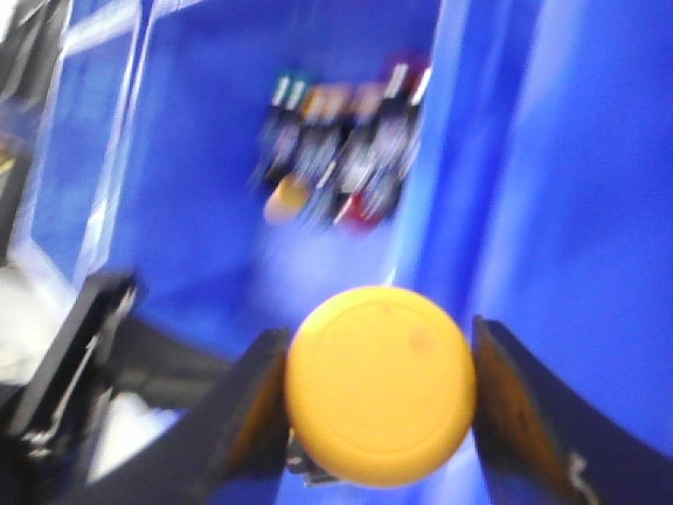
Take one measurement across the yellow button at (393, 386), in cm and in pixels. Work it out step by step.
True span ≈ 2.9 cm
Edges: (286, 386), (474, 386)
Span in pixels = 474 − 286 = 188 px
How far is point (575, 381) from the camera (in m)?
0.224
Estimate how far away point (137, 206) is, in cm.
57.5
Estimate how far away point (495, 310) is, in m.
0.199
